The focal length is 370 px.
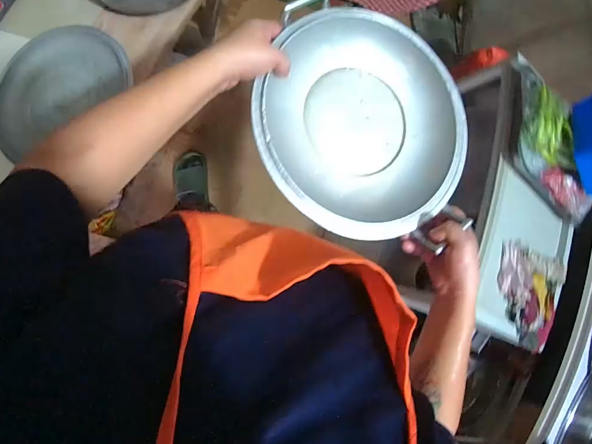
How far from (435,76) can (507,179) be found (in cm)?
35.3

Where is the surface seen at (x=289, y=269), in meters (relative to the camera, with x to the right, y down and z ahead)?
(-0.005, 0.037, 0.287)

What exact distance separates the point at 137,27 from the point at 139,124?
0.404 m

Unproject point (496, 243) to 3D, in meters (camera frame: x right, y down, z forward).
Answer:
(0.395, 0.035, 0.637)

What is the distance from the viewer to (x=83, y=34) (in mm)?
488

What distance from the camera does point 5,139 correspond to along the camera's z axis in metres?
0.482

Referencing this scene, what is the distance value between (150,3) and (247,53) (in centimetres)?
36.9

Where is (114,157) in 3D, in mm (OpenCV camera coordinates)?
(-153, -58, 283)

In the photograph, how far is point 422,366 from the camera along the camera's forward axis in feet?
1.305

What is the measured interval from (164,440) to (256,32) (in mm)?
355

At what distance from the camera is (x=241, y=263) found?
0.268 meters

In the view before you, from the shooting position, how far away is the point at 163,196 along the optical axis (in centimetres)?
115.0

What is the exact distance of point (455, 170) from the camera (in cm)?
43.3

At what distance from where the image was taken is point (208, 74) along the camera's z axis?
317 millimetres

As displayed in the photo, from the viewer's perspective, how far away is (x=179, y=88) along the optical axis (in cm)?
30.7

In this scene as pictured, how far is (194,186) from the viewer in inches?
45.53

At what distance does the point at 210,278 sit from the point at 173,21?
566mm
